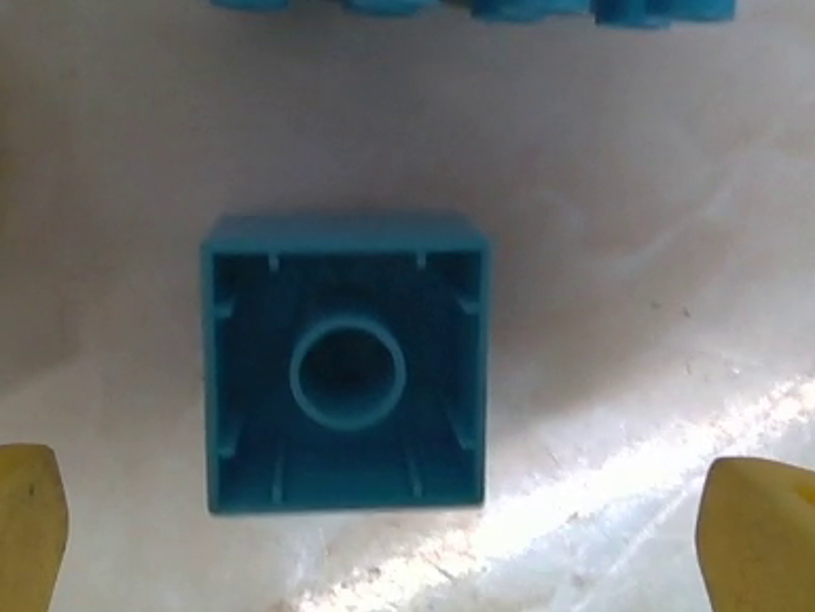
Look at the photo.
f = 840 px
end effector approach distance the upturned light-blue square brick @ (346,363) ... 1.3 cm.
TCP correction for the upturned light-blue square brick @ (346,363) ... 0.5 cm to the left / 0.8 cm up.
